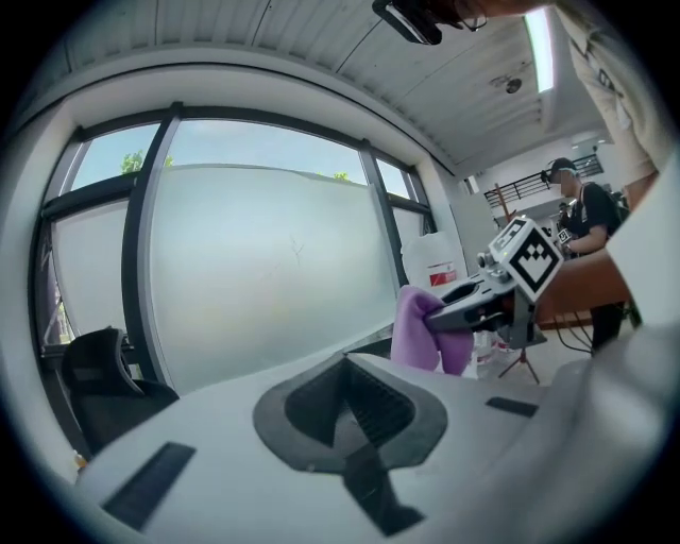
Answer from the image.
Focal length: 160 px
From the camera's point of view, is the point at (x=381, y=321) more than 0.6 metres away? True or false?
True
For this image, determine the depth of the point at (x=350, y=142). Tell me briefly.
The z-distance from the camera to the point at (x=350, y=142) is 1.4 metres.
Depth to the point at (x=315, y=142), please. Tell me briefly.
The range from the camera to the point at (x=315, y=142) is 1.2 metres.
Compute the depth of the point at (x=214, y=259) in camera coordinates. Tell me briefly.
The z-distance from the camera to the point at (x=214, y=259) is 0.7 metres.
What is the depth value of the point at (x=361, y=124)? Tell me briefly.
Measured from the camera, the point at (x=361, y=124) is 1.2 metres away.
